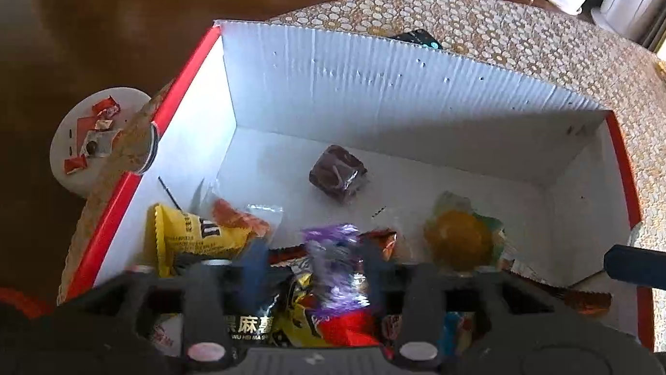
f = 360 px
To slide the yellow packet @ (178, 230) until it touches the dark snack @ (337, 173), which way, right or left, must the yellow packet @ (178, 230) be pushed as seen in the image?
Right.

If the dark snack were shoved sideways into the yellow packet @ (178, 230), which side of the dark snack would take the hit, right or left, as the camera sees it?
Left.

